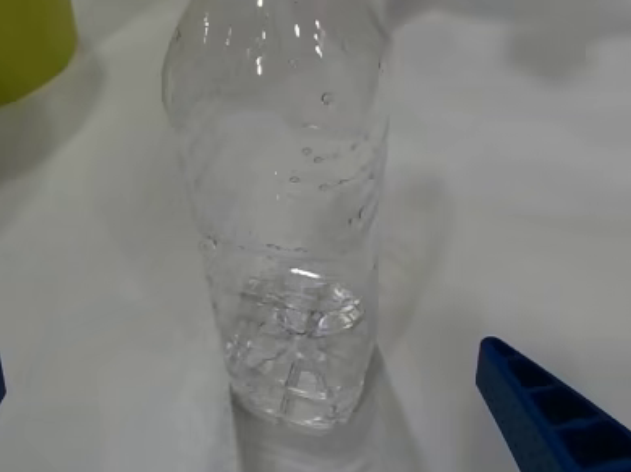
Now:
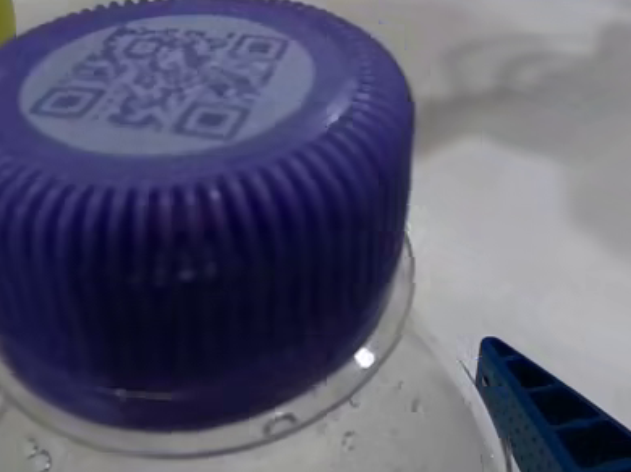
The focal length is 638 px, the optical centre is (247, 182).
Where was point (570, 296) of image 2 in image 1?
[504, 112]
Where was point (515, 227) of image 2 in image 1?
[465, 71]
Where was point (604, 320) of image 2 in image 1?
[528, 124]
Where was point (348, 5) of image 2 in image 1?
out of view
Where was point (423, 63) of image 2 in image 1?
out of view
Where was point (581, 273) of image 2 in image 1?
[514, 97]
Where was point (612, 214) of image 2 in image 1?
[541, 56]
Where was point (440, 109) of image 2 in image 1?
out of view
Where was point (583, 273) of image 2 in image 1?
[515, 97]
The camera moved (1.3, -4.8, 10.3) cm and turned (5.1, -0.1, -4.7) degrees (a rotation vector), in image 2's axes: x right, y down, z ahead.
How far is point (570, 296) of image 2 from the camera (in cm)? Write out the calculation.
In image 1: (504, 112)
Lens distortion: small
With the camera's turn undone = (504, 112) rotated by (-5.1, 0.1, 4.7) degrees = (507, 190)
Parallax in y = 190 - 296 = -106 px
Pixels from centre = 190 - 182 = 8 px
Depth = (focal length * move down - pixels from centre * move ahead) / parallax = (638 * (-4.8) - 8 * 10.3) / (-106) = (-3062.4 - 82.4) / (-106) = -3144.8 / (-106) = 29.7 cm
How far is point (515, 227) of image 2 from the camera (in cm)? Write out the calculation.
In image 1: (465, 71)
Lens distortion: small
With the camera's turn undone = (465, 71) rotated by (-5.1, 0.1, 4.7) degrees = (470, 147)
Parallax in y = 147 - 227 = -80 px
Pixels from centre = 147 - 182 = -35 px
Depth = (focal length * move down - pixels from centre * move ahead) / parallax = (638 * (-4.8) - (-35) * 10.3) / (-80) = (-3062.4 - (-360.5)) / (-80) = -2701.9 / (-80) = 33.8 cm
